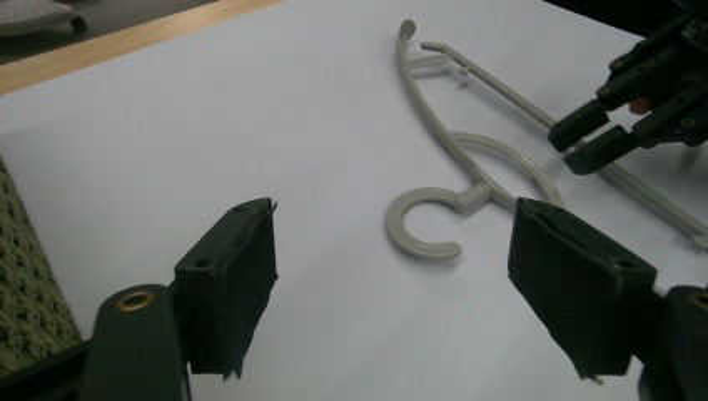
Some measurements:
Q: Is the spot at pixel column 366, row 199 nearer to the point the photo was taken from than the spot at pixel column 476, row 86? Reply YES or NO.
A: YES
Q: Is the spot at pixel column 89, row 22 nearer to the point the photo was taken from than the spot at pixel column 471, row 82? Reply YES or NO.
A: NO
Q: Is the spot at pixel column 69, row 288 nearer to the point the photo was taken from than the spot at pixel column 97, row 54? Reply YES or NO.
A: YES
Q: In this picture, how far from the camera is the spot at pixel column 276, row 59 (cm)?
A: 37.5cm
